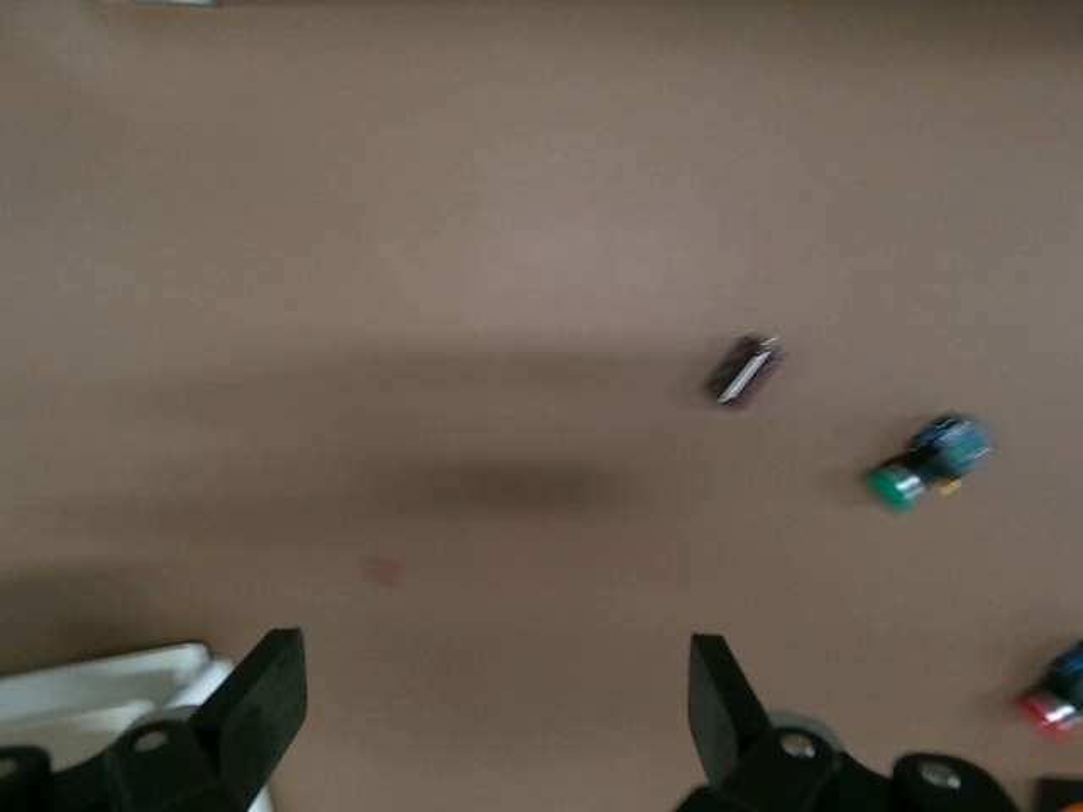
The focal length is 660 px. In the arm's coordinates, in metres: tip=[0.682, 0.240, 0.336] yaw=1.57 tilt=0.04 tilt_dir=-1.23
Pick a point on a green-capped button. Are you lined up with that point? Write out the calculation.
Green-capped button: at (923, 466)
Where the gripper would land: (545, 429)
Offset right in the image ≈ 0.275 m
Offset up in the image ≈ -0.026 m
Image right, in the arm's axes = (cos(yaw), sin(yaw)) = (cos(1.57), sin(1.57)) = (0.001, 1.000)
Image up, in the arm's axes = (-sin(yaw), cos(yaw)) = (-1.000, 0.001)
Move = offset right * image right + offset up * image up = 0.275 * (0.001, 1.000) + (-0.026) * (-1.000, 0.001) = (0.026, 0.275) m
Target = tip + move = (0.682, 0.240) + (0.026, 0.275) = (0.708, 0.515) m
Length of the move = sqrt(0.026^2 + 0.275^2) = 0.276 m
Lined up (within 0.02 m)? 0.276 >= 0.02, so no
